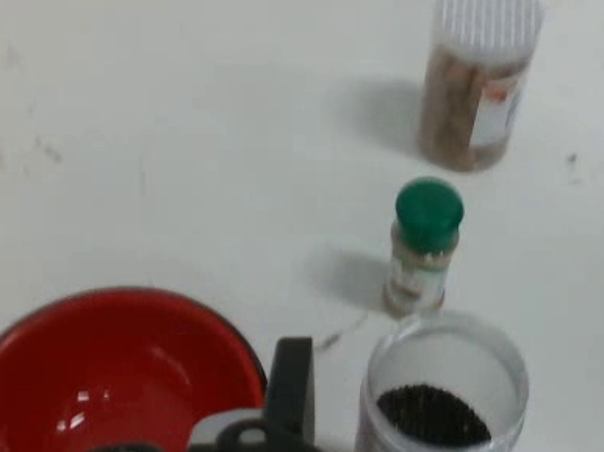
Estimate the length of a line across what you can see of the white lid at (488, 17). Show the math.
Real size ≈ 6.1 cm
Edges: (435, 17), (542, 17)
Apparent size = 542 - 435 = 107 px
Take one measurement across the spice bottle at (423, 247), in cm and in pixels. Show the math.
Real size ≈ 3.3 cm
Edges: (392, 243), (453, 252)
Apparent size = sqrt((453 - 392)^2 + (252 - 243)^2) = 62 px
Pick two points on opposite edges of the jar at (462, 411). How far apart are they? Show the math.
Real size ≈ 6.2 cm
Edges: (369, 369), (517, 436)
Apparent size = sqrt((517 - 369)^2 + (436 - 369)^2) = 162 px
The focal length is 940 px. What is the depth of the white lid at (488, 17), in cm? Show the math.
Distance from the camera = focal length * real size / apparent size = 940 * 6.1 / 107 = 53.6 cm
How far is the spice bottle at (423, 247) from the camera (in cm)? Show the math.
Distance from the camera = focal length * real size / apparent size = 940 * 3.3 / 62 = 50.0 cm
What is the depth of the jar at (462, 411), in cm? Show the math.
Distance from the camera = focal length * real size / apparent size = 940 * 6.2 / 162 = 36.0 cm
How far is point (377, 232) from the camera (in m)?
0.61
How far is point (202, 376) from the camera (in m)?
0.52
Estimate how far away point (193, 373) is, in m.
0.52
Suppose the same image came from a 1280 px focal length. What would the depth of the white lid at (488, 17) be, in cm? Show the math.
Distance from the camera = focal length * real size / apparent size = 1280 * 6.1 / 107 = 73.0 cm
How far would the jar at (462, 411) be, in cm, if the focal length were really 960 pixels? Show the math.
Distance from the camera = focal length * real size / apparent size = 960 * 6.2 / 162 = 36.7 cm
